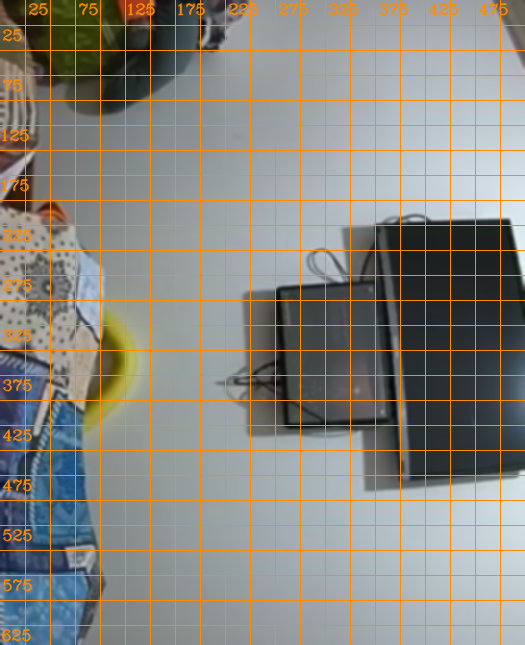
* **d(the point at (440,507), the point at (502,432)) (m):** 0.27
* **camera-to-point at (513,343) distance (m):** 1.58
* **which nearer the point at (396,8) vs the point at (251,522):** point at (251,522)
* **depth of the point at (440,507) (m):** 1.55
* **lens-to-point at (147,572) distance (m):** 1.52
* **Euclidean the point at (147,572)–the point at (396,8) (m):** 2.11
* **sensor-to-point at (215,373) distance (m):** 1.65
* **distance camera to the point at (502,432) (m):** 1.53
